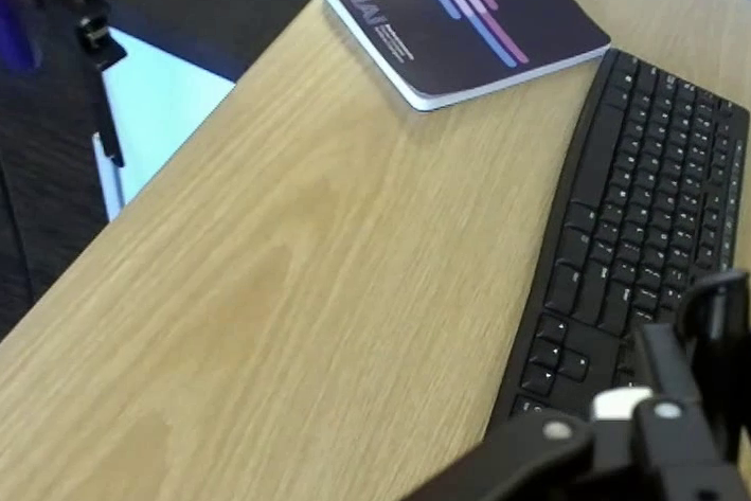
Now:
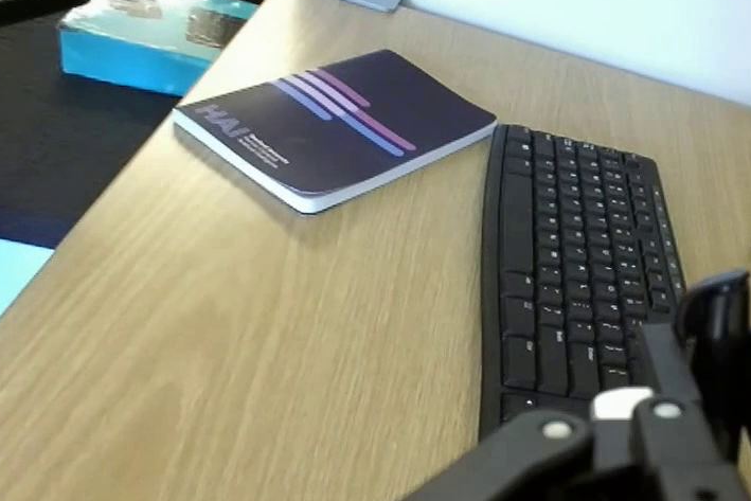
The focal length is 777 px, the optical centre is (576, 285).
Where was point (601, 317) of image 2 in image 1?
[646, 262]
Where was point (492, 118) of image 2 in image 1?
[606, 39]
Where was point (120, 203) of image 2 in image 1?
[270, 73]
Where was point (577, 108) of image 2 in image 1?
[694, 38]
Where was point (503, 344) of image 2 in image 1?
[554, 270]
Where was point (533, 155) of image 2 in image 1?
[633, 88]
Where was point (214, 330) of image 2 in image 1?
[325, 206]
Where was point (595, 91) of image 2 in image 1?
[718, 22]
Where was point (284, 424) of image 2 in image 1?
[364, 298]
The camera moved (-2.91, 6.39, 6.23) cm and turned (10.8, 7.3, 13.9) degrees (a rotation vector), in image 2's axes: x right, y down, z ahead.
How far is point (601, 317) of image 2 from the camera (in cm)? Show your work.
Match in image 1: (646, 262)
Lens distortion: small
Without the rotation = (646, 262) rotated by (-10.8, -7.3, -13.9) degrees = (558, 404)
Disparity in y = 404 - 317 = 87 px
Pixels from centre = 404 - 285 = 119 px
Depth = (focal length × move down - pixels from centre × move ahead) / disparity = (777 × 6.39 - 119 × 6.23) / 87 = (4965.03 - 741.37) / 87 = 4223.66 / 87 = 48.5 cm
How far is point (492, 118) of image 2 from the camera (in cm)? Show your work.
Match in image 1: (606, 39)
Lens distortion: small
Without the rotation = (606, 39) rotated by (-10.8, -7.3, -13.9) degrees = (467, 202)
Disparity in y = 202 - 118 = 84 px
Pixels from centre = 202 - 285 = -83 px
Depth = (focal length × move down - pixels from centre × move ahead) / disparity = (777 × 6.39 - (-83) × 6.23) / 84 = (4965.03 - (-517.09)) / 84 = 5482.12 / 84 = 65.3 cm
